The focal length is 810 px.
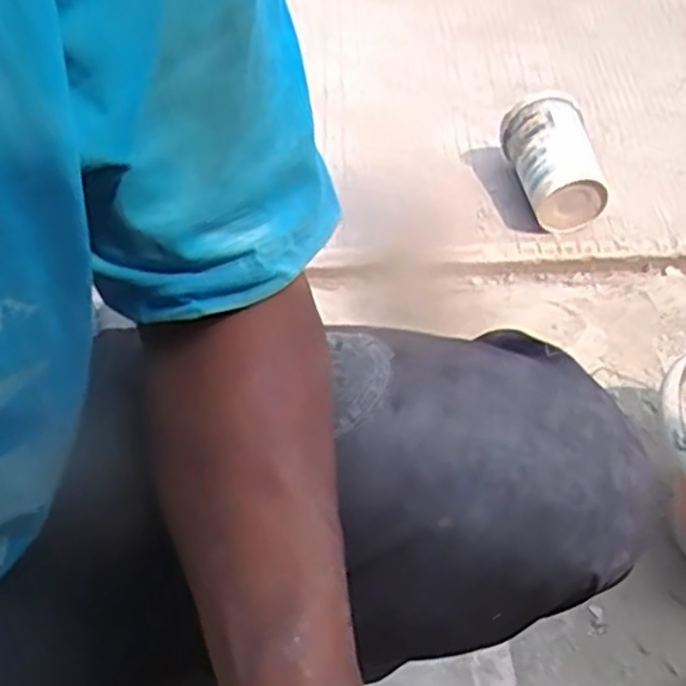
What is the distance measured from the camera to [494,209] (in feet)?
3.58

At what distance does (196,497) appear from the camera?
1.018 feet

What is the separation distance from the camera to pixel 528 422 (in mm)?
346

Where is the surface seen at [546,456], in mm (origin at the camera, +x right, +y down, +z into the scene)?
(87, 48, 335)

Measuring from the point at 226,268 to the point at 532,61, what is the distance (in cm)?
117.8

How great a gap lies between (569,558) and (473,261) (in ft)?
2.50

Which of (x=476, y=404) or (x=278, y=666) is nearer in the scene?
(x=278, y=666)

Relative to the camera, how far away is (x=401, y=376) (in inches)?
14.59

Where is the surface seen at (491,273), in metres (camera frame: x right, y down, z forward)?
(0.192, -0.088, 1.037)

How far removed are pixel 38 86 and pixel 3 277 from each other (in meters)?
0.06

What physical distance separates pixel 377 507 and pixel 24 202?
180 millimetres

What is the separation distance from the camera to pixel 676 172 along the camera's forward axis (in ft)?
3.71

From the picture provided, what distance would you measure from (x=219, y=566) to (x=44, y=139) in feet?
0.48

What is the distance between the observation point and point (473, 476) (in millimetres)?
335

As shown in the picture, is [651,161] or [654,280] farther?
[651,161]

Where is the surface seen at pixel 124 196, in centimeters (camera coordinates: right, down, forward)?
(-7.3, -4.9, 29.4)

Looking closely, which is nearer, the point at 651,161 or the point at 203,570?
the point at 203,570

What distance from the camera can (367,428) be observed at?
0.36 metres

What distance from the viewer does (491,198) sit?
1.11 metres

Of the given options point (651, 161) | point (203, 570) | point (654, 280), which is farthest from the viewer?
point (651, 161)

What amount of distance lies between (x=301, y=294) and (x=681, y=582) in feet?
1.78

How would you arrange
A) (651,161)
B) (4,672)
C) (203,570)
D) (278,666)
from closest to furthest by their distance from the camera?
1. (278,666)
2. (203,570)
3. (4,672)
4. (651,161)

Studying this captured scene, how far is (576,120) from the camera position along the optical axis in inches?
42.06
